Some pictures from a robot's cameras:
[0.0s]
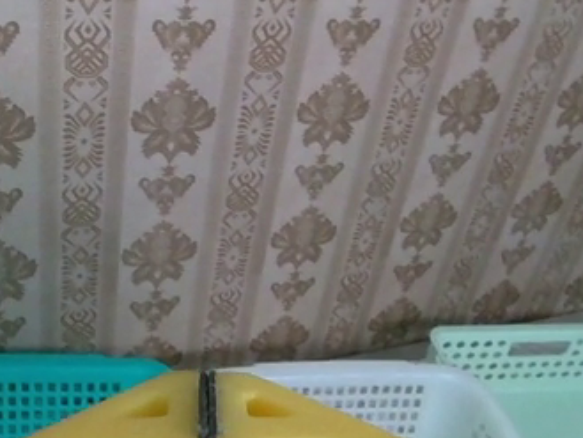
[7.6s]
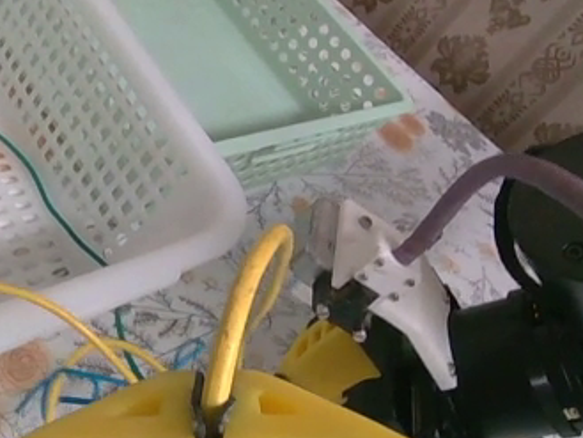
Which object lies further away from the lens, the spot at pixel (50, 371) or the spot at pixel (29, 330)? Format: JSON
{"value": "spot at pixel (50, 371)"}
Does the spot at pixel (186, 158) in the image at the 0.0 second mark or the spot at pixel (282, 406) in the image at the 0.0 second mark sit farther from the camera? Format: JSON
{"value": "spot at pixel (186, 158) in the image at the 0.0 second mark"}
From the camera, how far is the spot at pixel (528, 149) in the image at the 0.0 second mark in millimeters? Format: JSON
{"value_mm": 726}
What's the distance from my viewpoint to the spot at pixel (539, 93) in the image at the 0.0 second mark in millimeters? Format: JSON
{"value_mm": 683}
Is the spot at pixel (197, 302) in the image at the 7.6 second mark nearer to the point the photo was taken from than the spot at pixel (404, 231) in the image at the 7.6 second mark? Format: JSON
{"value": true}
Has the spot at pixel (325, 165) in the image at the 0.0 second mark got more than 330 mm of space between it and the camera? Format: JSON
{"value": true}
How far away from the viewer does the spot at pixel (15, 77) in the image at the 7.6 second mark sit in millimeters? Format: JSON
{"value_mm": 403}
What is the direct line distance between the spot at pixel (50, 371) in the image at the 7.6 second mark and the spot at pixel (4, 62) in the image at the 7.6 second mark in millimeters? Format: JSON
{"value_mm": 194}
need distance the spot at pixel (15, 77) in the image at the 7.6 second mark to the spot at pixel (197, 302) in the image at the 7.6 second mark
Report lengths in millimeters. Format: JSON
{"value_mm": 178}
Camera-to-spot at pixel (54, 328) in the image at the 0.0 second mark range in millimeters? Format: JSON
{"value_mm": 606}
